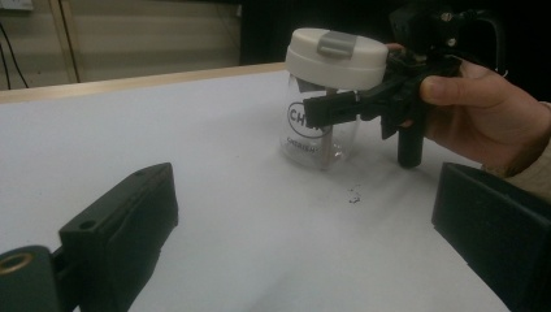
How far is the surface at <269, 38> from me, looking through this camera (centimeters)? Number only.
130.8
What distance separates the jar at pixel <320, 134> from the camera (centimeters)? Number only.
24.1
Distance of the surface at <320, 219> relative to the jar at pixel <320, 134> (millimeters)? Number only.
71
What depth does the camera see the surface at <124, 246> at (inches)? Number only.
2.5
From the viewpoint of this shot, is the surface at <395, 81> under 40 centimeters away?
Yes.
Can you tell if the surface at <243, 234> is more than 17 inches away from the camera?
No.
